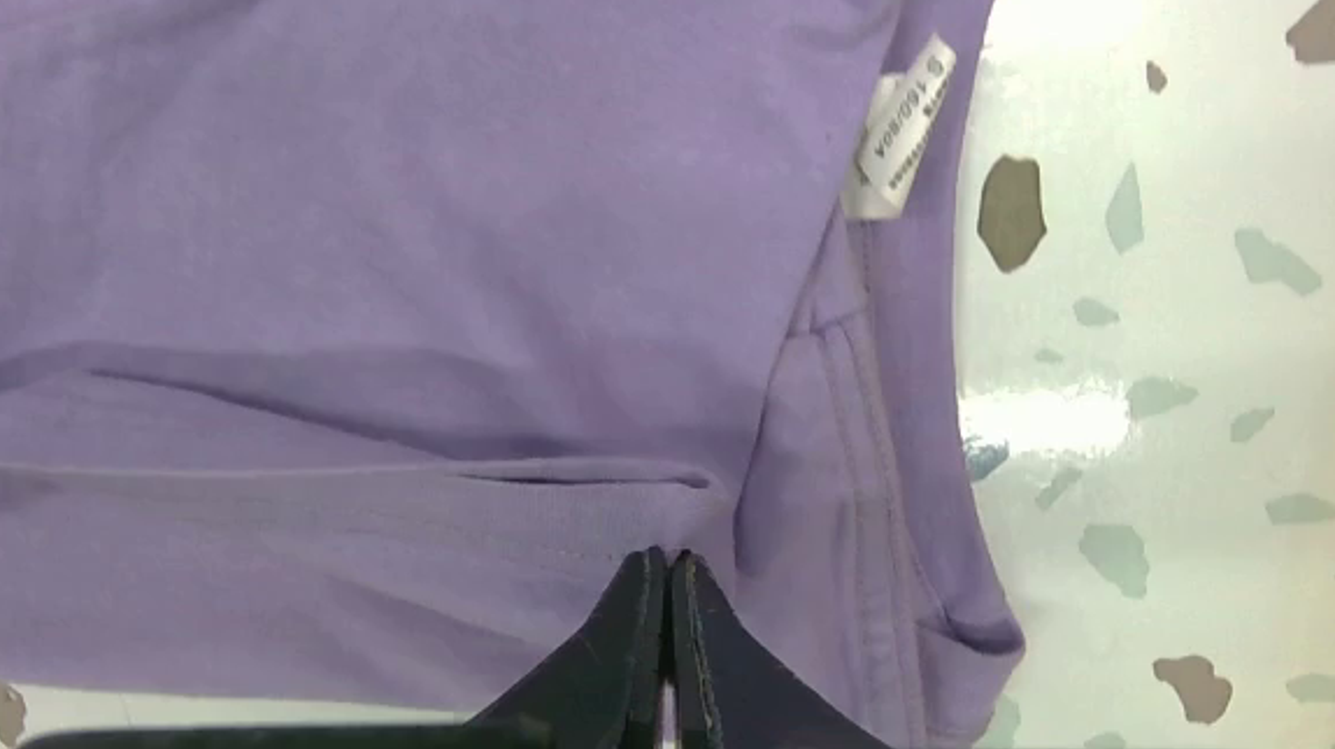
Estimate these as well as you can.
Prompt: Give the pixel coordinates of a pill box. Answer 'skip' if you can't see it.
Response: skip

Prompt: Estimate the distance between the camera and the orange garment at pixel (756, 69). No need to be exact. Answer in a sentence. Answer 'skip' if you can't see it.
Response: skip

